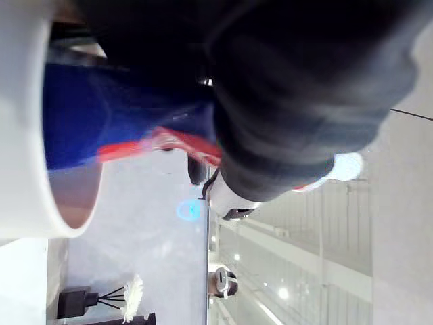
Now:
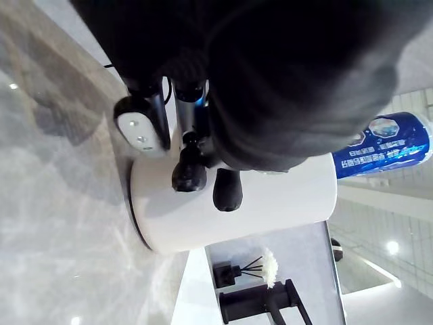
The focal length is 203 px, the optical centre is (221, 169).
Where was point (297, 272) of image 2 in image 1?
[166, 305]
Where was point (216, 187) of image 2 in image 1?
moved
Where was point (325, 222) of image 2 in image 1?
[208, 253]
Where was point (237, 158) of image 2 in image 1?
on the gripper
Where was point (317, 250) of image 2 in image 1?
[194, 283]
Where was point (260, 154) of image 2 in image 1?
on the gripper
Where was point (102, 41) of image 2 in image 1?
on the gripper
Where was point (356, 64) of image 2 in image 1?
on the gripper
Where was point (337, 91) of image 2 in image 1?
on the gripper
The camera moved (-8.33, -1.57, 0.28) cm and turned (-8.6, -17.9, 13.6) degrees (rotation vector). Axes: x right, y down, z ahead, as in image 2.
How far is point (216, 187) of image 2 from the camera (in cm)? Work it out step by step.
In image 1: it moved, so can't triangulate
Depth by eye ≈ 11.7 cm
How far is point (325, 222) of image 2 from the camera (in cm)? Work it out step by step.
In image 1: (208, 253)
Lens distortion: small
Corrected for the turn = (208, 253) rotated by (8.6, 17.9, -13.6) degrees = (288, 215)
Parallax in x = 288 − 325 = -37 px
Pixels from centre = 288 − 221 = 67 px
Depth = (focal length × move right − pixels from centre × move ahead) / parallax = (203 × (-8.33) − 67 × 0.28) / (-37) = (-1690.99 − 18.76) / (-37) = -1709.75 / (-37) = 46.2 cm
